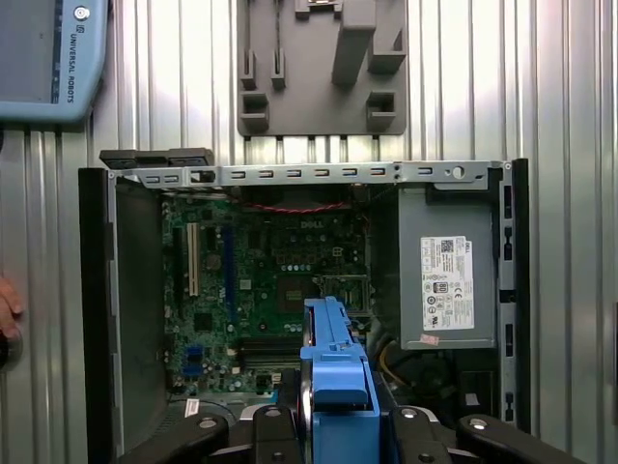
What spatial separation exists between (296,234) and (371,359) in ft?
0.572

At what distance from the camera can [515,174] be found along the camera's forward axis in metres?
0.306

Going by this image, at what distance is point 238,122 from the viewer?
468 mm

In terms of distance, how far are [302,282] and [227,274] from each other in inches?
3.55

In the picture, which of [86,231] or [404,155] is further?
[404,155]

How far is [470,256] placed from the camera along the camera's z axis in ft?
1.038

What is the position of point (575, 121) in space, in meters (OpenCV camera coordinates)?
(0.336, -0.145, 0.475)

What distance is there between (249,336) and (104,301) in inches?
7.60

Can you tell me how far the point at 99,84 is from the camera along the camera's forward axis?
47.5cm

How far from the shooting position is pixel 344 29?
335mm

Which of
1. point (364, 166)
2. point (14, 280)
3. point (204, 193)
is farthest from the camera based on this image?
point (14, 280)

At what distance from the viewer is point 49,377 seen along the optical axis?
0.481m

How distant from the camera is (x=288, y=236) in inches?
18.01

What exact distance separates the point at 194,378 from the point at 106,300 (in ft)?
0.644

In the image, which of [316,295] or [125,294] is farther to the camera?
[316,295]

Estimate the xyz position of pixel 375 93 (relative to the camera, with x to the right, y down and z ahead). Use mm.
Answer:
(75, -163, 431)

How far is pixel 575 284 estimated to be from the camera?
477 mm

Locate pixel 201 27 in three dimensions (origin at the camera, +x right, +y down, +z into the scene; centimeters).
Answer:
(-13.5, -26.3, 47.6)

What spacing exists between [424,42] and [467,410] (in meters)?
0.420

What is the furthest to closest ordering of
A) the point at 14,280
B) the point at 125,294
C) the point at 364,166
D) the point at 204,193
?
the point at 14,280 → the point at 204,193 → the point at 125,294 → the point at 364,166

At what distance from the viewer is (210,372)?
1.506 feet

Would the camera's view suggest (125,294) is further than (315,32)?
No

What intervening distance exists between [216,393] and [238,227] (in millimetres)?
204
